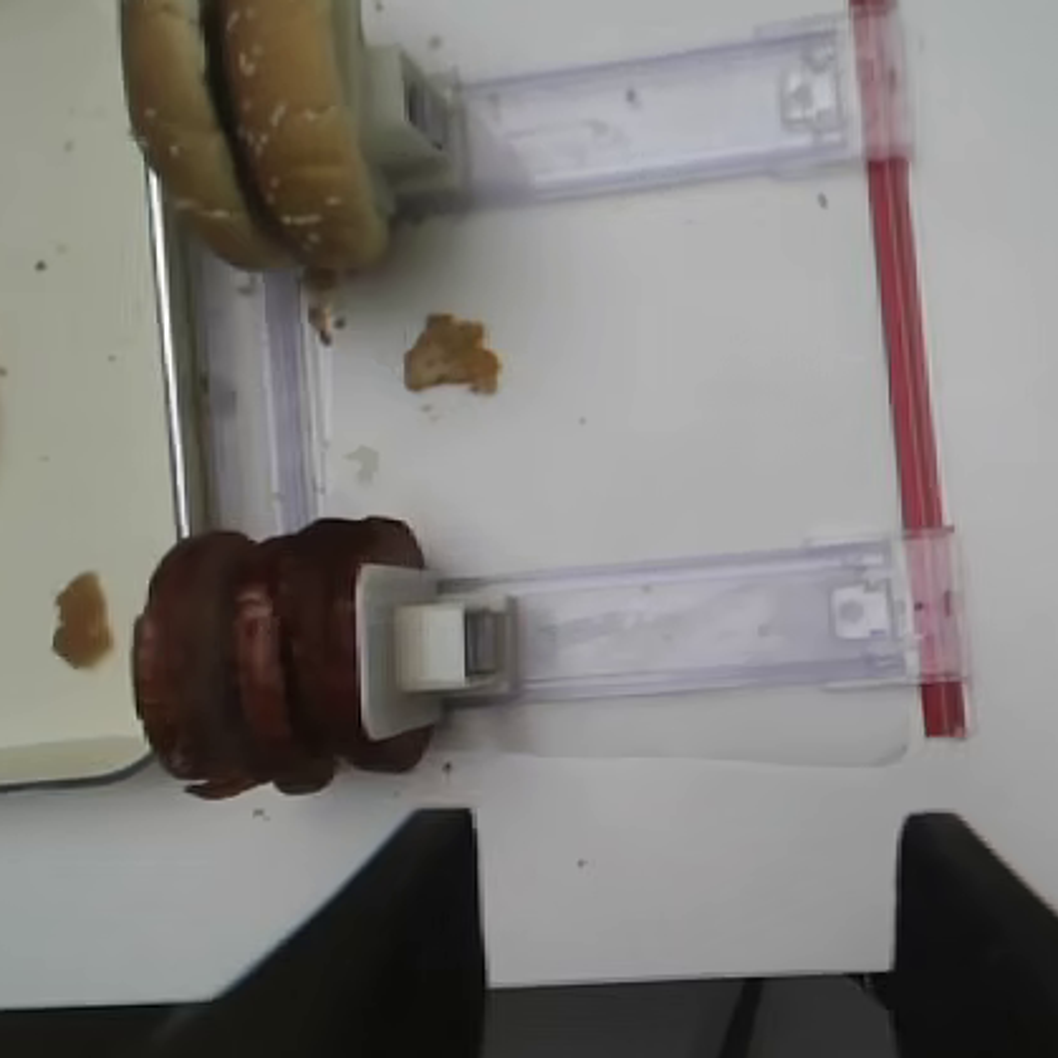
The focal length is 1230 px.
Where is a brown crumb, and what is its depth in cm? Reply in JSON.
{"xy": [445, 354], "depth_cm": 32.8}
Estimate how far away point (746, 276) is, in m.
0.32
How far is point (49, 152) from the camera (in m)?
0.34
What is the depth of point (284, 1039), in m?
0.08
